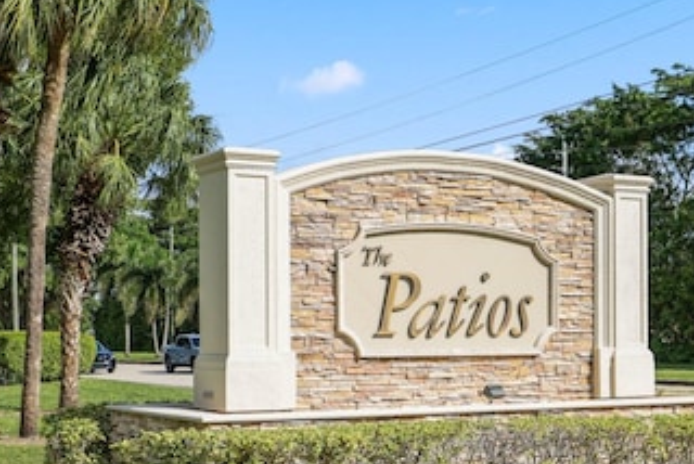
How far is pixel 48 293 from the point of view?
50877 millimetres

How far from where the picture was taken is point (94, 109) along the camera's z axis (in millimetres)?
18181

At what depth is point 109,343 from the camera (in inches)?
2600

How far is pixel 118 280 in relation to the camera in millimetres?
58076

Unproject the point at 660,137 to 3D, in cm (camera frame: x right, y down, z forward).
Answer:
(1345, -403, 4731)

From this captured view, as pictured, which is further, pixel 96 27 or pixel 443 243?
pixel 96 27

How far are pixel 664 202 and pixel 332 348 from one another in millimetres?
40047

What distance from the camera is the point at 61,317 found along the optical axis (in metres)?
17.6

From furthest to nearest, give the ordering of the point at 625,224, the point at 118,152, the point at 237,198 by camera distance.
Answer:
the point at 118,152
the point at 625,224
the point at 237,198

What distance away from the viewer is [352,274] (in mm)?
9739

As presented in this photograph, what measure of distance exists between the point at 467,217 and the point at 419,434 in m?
2.70

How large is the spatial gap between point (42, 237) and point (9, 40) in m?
2.63

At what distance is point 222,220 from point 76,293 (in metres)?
9.65

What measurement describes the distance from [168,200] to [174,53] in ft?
23.3

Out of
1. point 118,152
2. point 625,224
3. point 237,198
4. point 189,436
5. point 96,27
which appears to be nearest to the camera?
point 189,436

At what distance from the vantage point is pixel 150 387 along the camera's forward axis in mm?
29003

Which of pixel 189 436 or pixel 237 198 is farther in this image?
pixel 237 198

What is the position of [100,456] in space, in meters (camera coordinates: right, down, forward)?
(-2.08, 1.90, 9.32)

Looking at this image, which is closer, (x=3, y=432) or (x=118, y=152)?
(x=3, y=432)

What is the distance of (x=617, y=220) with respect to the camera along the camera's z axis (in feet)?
36.1

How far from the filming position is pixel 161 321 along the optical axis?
208 feet

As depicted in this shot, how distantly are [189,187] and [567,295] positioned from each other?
13.3 metres

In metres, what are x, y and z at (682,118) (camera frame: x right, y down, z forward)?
(14.12, -4.78, 46.49)
